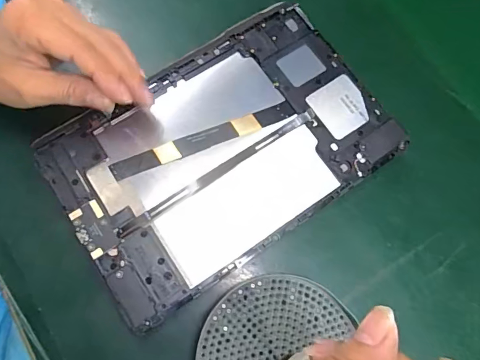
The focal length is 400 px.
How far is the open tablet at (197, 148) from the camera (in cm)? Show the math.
Edge pixels: (80, 244), (347, 64)
True size ~ 24.0 cm
Apparent size = sqrt((347 - 80)**2 + (244 - 64)**2) = 322 px
Depth = focal length * true size / apparent size = 400 * 24.0 / 322 = 29.8 cm
